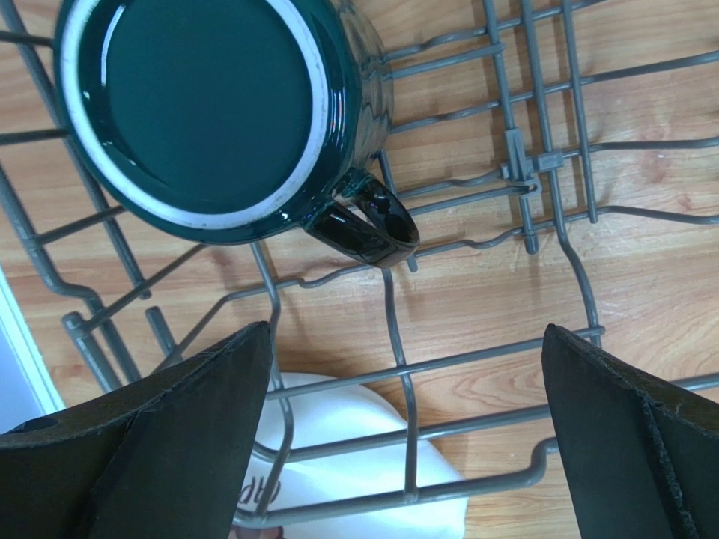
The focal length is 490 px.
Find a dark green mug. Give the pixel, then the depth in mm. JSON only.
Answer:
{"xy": [204, 107], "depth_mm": 128}

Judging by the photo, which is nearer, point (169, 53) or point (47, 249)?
point (169, 53)

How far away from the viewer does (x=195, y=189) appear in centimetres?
13.6

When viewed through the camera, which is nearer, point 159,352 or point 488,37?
point 488,37

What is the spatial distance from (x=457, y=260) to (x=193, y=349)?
147 mm

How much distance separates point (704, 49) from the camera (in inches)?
7.39

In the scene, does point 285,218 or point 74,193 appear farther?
point 74,193

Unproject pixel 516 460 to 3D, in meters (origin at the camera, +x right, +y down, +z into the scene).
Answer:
(0.091, 0.111, 0.273)

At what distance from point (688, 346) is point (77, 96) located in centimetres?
27.7

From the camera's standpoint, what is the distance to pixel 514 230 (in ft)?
0.726

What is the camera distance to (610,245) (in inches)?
8.74

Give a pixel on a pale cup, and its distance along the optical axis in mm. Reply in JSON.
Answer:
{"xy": [362, 477], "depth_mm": 230}

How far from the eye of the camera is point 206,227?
13.9 cm

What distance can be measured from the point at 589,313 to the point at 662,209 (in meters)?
0.059

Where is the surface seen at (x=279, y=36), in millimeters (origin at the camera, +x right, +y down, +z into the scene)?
(-19, -56, 119)

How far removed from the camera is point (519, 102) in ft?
0.668

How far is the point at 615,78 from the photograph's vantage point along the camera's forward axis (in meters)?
0.189

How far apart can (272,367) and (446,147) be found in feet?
0.431

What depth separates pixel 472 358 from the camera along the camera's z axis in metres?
0.248
